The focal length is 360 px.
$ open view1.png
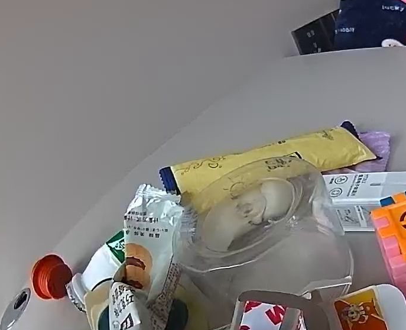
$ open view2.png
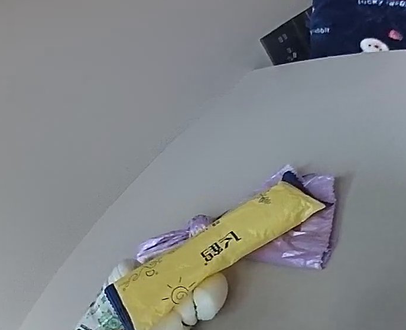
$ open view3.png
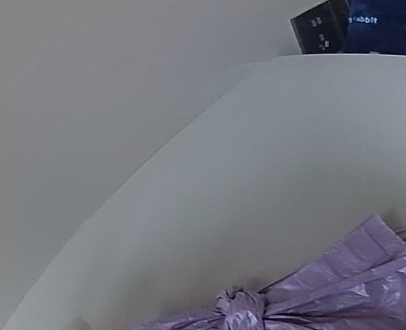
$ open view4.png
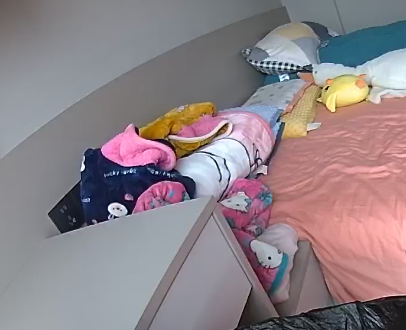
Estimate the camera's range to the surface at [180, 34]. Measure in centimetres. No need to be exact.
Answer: 148 cm
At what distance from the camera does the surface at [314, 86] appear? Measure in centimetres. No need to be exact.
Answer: 169 cm
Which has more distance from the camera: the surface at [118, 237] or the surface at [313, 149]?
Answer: the surface at [313, 149]
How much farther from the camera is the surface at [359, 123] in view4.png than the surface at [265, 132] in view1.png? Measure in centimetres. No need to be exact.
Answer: 85 cm
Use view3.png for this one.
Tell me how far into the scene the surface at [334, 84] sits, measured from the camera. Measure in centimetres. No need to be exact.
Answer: 33 cm
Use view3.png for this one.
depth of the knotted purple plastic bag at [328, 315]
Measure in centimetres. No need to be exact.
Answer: 14 cm
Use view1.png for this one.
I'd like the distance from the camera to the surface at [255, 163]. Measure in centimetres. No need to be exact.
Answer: 22 cm
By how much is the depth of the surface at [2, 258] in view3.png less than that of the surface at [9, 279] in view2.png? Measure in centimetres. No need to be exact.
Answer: 11 cm
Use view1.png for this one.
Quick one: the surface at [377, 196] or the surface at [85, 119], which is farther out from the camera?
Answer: the surface at [85, 119]
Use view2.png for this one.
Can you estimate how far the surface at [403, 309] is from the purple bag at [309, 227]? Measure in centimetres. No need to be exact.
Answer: 8 cm
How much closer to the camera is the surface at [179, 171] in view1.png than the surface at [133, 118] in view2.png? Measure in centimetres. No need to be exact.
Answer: 26 cm
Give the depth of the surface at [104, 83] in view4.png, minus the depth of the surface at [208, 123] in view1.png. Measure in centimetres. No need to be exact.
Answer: 56 cm
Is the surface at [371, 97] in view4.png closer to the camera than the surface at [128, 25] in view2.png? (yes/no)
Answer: no
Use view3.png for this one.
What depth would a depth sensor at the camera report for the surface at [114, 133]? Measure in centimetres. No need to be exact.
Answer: 37 cm
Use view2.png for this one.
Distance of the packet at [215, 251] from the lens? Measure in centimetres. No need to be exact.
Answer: 21 cm
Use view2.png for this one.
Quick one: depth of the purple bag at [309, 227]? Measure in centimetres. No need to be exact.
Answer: 22 cm
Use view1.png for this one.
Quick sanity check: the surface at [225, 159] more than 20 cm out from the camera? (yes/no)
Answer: yes
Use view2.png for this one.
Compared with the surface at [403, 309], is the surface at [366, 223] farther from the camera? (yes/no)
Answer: yes
